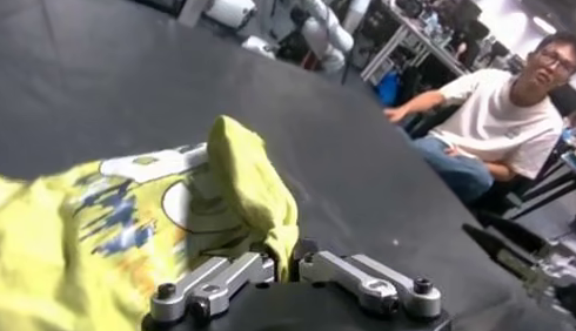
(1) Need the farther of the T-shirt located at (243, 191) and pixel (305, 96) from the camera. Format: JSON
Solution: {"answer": "pixel (305, 96)"}
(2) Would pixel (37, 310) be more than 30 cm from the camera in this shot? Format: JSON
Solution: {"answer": false}
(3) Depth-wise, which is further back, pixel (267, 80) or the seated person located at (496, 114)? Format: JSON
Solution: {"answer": "seated person located at (496, 114)"}
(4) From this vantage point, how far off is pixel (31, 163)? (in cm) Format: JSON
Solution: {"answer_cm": 25.5}
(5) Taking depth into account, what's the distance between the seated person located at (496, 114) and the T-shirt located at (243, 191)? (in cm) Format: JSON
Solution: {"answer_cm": 172.2}
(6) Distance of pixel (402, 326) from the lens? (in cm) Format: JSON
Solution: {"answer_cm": 15.3}
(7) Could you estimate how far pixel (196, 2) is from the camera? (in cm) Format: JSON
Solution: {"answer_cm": 146.7}
